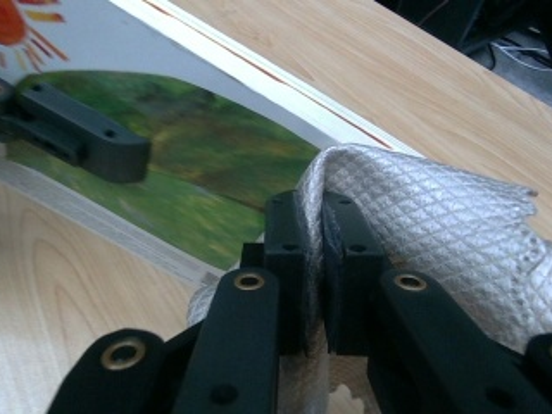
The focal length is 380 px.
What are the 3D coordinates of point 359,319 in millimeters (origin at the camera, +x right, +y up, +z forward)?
(18, -24, 79)

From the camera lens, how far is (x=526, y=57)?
5.499 feet

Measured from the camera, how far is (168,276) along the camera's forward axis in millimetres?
233

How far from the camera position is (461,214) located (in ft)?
0.317

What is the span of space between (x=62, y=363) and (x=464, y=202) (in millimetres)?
208

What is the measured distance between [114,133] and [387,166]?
0.105 meters

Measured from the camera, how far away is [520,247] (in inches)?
3.64

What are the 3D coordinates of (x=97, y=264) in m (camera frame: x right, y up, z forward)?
(-0.112, -0.036, 0.232)

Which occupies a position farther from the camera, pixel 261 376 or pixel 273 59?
pixel 273 59

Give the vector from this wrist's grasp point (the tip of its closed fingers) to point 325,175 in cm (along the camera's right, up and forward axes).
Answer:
(0.8, 1.8, 0.1)

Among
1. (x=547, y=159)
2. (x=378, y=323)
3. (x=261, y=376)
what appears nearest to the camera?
(x=261, y=376)

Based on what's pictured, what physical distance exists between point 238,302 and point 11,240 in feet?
0.771

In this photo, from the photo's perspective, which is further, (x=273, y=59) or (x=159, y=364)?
(x=273, y=59)

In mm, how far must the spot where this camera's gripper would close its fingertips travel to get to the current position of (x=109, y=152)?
86

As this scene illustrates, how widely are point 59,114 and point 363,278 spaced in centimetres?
13.2

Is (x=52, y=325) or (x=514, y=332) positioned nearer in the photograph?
(x=514, y=332)

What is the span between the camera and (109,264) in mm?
233

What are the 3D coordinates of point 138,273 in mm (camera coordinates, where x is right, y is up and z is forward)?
(-86, -42, 232)

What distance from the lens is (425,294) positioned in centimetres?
6.8

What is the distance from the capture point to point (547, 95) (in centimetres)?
151.1

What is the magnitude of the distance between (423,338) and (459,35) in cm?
165.7

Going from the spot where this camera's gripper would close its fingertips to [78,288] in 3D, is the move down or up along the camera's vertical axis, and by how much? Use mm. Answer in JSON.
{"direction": "down", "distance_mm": 41}

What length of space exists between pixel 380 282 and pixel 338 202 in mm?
30

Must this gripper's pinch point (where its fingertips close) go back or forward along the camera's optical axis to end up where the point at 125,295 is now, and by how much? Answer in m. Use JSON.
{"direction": "forward", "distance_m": 0.110}

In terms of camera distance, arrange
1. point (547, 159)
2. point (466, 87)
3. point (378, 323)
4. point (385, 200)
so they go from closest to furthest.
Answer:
point (378, 323) → point (385, 200) → point (547, 159) → point (466, 87)

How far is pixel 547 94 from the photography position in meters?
1.522

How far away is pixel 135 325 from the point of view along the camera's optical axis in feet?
0.698
